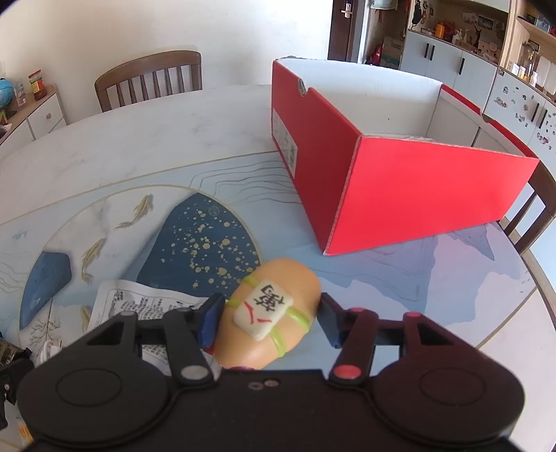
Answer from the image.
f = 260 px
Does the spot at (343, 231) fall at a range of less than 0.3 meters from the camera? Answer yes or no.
yes
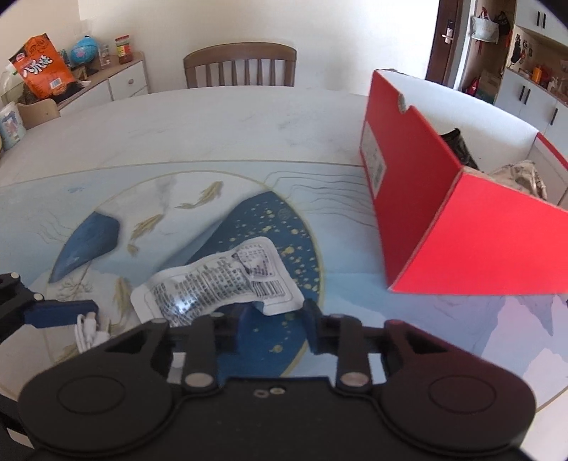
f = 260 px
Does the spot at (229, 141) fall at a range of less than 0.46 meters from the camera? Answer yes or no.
yes
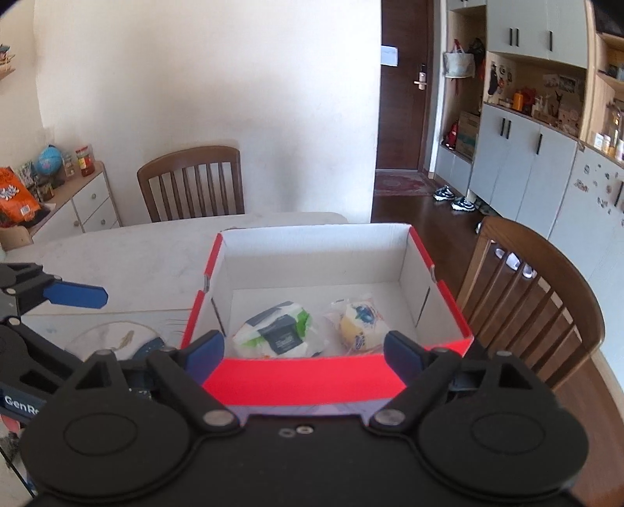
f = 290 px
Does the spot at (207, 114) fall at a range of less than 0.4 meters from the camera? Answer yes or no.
no
